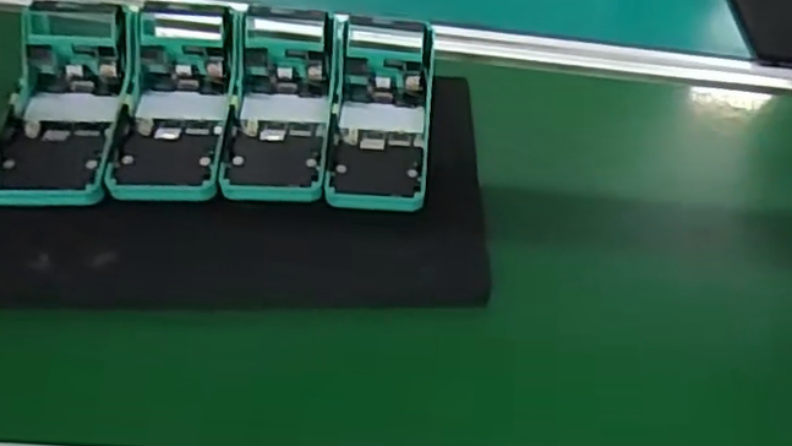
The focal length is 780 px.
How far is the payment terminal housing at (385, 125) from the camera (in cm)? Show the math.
Opposite edges: (387, 18), (371, 210)
Physical span ≈ 15.5 cm
Span in pixels = √((387 - 371)² + (210 - 18)²) = 193 px
Depth = focal length · physical span / span in pixels = 780 · 15.5 / 193 = 62.6 cm
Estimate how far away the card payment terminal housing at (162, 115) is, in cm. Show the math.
Opposite edges: (190, 4), (159, 201)
Physical span ≈ 15.7 cm
Span in pixels = √((190 - 159)² + (201 - 4)²) = 199 px
Depth = focal length · physical span / span in pixels = 780 · 15.7 / 199 = 61.5 cm
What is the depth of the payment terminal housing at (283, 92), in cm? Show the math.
Opposite edges: (289, 9), (268, 202)
Physical span ≈ 15.5 cm
Span in pixels = √((289 - 268)² + (202 - 9)²) = 194 px
Depth = focal length · physical span / span in pixels = 780 · 15.5 / 194 = 62.3 cm
